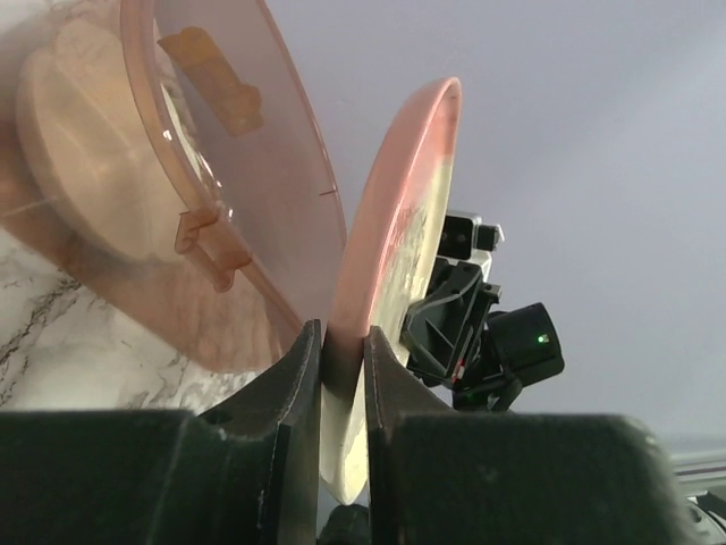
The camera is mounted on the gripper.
Operator: Depth to the surface at (614, 202), please. Reply in plain English.
Robot: The surface at (614, 202) appears at a camera distance of 24 inches.
Operator: Depth to the surface at (327, 392), please. Reply in plain English.
Robot: The surface at (327, 392) appears at a camera distance of 5 inches.
Operator: Depth to the surface at (106, 392), please. Reply in plain English.
Robot: The surface at (106, 392) appears at a camera distance of 14 inches.
Operator: Depth to the surface at (635, 312), please. Reply in plain English.
Robot: The surface at (635, 312) appears at a camera distance of 26 inches.
